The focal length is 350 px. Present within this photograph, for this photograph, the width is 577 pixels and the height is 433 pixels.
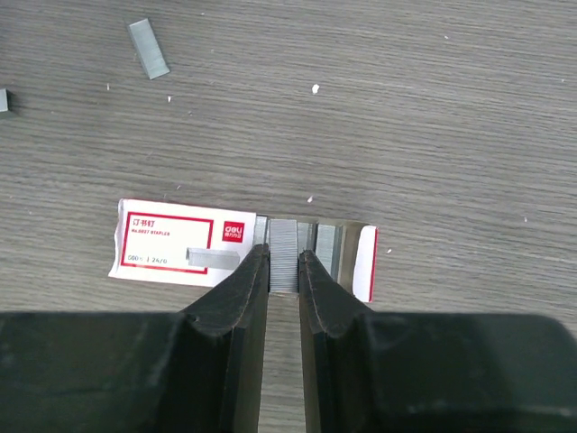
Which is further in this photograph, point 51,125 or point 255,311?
point 51,125

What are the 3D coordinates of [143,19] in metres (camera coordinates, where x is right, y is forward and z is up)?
(-0.083, 0.198, 0.111)

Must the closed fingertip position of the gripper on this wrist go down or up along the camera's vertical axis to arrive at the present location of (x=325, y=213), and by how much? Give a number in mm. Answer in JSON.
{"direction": "up", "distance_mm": 19}

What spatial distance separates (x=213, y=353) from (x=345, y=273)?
0.136 meters

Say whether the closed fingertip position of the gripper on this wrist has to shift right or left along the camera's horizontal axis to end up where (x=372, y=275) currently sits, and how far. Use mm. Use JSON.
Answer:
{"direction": "right", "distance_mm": 43}

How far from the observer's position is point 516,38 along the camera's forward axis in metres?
0.200

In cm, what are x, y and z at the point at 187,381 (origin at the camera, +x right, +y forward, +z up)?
(-1.2, 4.1, -1.9)

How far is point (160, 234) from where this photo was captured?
171mm

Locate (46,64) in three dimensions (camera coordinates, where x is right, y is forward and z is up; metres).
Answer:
(-0.135, 0.193, 0.084)

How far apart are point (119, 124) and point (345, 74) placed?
127 mm

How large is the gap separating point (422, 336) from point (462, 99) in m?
0.198

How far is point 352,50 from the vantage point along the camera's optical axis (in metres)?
0.198

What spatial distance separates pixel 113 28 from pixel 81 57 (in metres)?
0.024

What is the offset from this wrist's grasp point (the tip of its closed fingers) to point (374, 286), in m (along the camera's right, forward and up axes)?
(0.047, 0.033, -0.018)

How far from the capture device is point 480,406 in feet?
0.098

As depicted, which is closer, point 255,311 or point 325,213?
point 255,311

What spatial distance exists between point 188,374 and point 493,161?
7.87 inches

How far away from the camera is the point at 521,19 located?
7.95 inches

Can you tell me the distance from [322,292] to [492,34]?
0.195 m

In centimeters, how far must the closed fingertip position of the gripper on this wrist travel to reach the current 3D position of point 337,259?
3.9

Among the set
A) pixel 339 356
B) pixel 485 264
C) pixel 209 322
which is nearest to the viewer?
pixel 339 356

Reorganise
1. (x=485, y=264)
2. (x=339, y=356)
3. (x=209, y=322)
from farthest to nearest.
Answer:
(x=485, y=264)
(x=209, y=322)
(x=339, y=356)

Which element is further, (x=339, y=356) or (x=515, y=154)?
(x=515, y=154)

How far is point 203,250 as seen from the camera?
171 millimetres

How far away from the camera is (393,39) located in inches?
7.83

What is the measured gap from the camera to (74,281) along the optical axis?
7.08 inches

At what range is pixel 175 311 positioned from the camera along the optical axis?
17.9 centimetres
